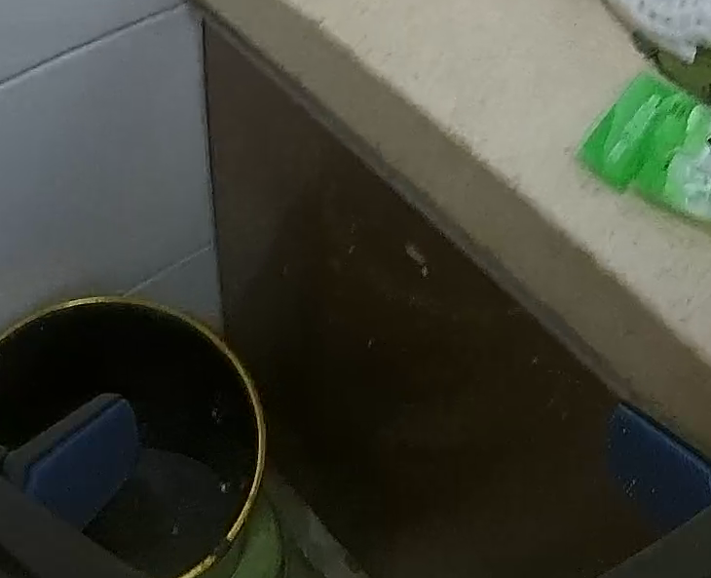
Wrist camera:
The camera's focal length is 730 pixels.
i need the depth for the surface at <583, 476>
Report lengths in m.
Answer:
About 0.362m.
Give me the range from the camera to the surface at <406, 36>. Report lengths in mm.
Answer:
About 301mm.
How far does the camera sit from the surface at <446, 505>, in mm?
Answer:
About 531mm.
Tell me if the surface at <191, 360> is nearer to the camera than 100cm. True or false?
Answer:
True.
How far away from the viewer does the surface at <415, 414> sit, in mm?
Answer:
About 486mm.
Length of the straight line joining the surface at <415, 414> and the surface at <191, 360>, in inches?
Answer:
About 7.3in.
